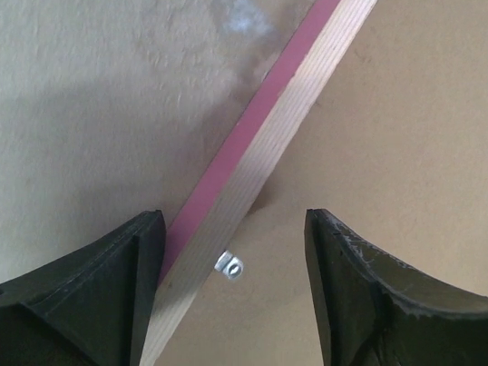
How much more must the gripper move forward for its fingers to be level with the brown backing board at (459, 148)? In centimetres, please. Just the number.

7.5

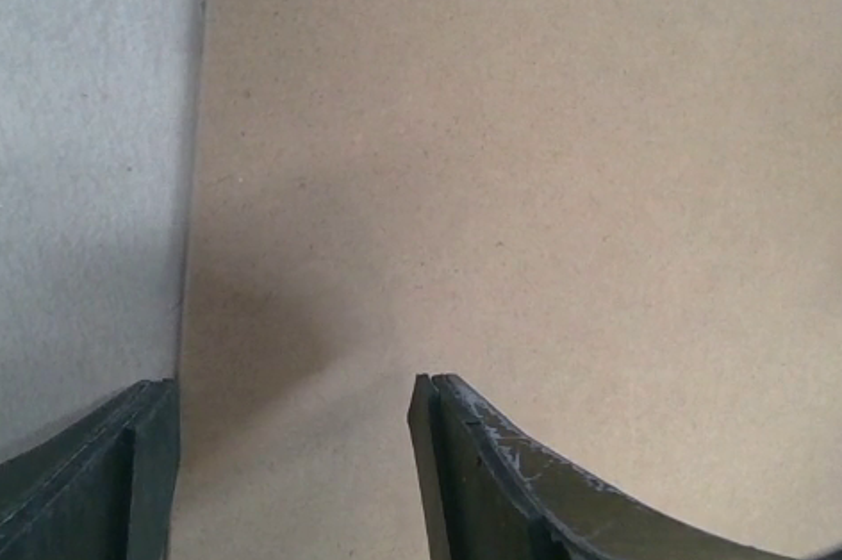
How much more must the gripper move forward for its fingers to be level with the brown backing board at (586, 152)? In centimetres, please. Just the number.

7.4

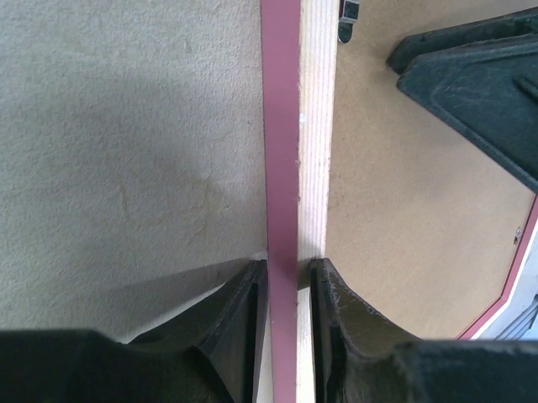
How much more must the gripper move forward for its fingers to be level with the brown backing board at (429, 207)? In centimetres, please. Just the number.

7.3

